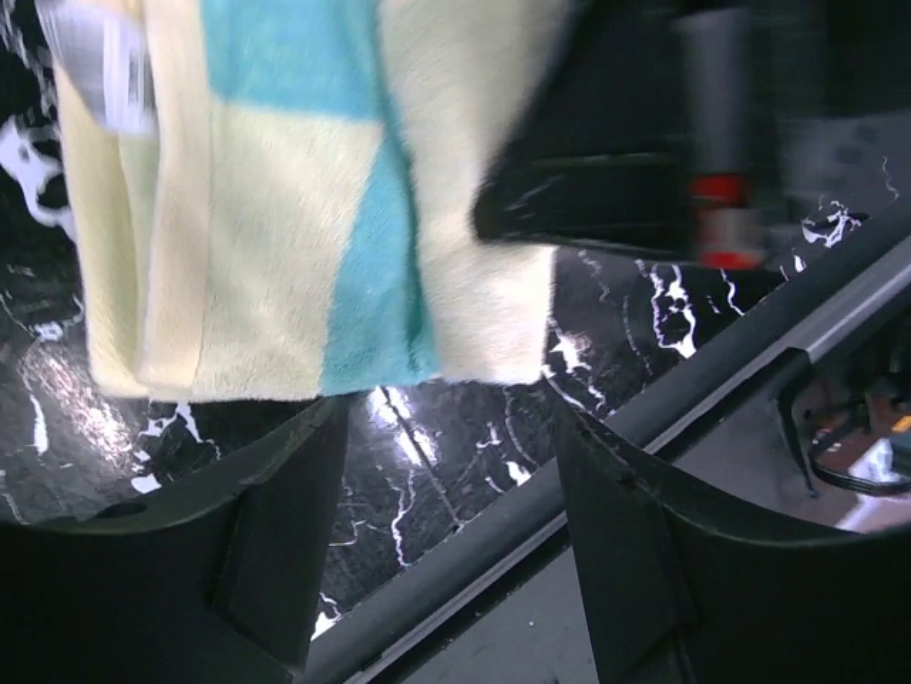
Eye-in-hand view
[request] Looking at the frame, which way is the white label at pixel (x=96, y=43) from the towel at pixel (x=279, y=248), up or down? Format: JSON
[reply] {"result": "up"}
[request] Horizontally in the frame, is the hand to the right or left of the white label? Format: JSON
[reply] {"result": "right"}
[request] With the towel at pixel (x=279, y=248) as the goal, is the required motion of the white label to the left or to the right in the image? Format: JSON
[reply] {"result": "right"}
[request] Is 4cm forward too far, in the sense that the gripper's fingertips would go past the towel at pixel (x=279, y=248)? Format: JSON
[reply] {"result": false}
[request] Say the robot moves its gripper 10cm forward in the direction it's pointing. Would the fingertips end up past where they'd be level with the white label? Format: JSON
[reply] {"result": true}
